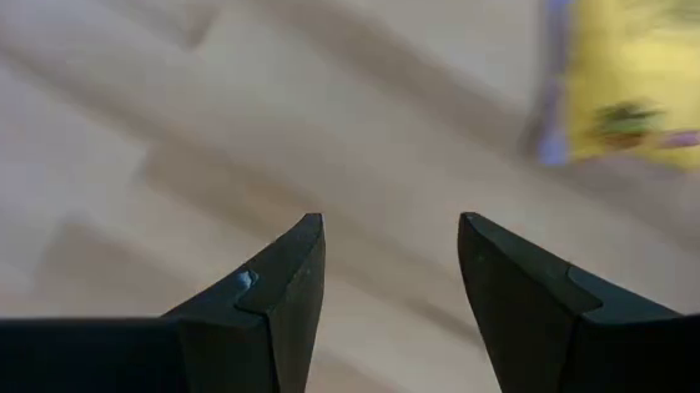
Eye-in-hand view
[request] Which direction and how far sideways to align the fingertips with the yellow candy at [646, 58] in cm? No need to be exact. Say it as you would aloud.
[reply] nine centimetres to the right
[request] What's the range from the camera to the yellow candy at [646, 58] in cm? No need to be exact. Say it as you would aloud.
[reply] fourteen centimetres
[request] For the hand to aim right at the yellow candy at [646, 58], up or down according to its camera?
[reply] up
